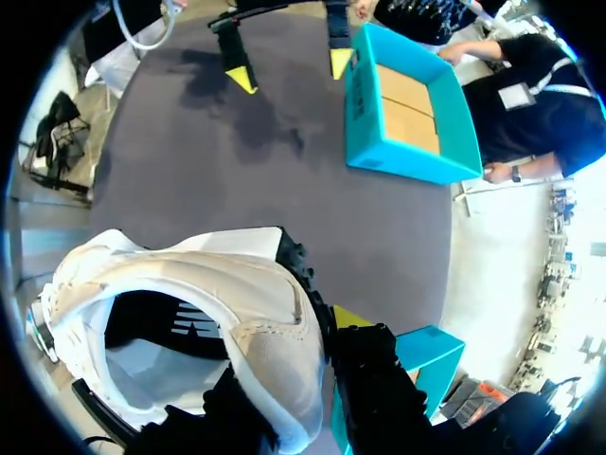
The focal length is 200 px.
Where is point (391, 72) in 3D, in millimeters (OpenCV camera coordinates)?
(225, -480, 421)

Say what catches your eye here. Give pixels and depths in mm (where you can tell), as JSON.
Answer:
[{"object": "bare brown cardboard floor", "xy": [402, 108], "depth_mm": 426}, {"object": "heel collar", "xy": [283, 332]}]

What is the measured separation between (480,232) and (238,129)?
233.0 cm

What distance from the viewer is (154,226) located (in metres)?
0.31

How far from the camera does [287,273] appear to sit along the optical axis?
9.6 centimetres

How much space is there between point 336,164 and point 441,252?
36.6 cm

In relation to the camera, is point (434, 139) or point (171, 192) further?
point (434, 139)

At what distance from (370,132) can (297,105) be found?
0.19 meters

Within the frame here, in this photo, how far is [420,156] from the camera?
29.4 cm

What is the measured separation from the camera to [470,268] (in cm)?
159.4

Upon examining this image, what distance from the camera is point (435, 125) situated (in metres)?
0.45

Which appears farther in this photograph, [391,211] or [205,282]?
[391,211]

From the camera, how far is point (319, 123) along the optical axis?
0.38 metres

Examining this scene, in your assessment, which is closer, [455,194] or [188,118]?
[188,118]

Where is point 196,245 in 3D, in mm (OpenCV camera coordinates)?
(-73, 7, 106)

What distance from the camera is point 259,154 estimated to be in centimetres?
35.5

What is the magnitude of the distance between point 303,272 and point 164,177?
14.93 inches

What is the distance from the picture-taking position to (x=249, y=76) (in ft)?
0.48
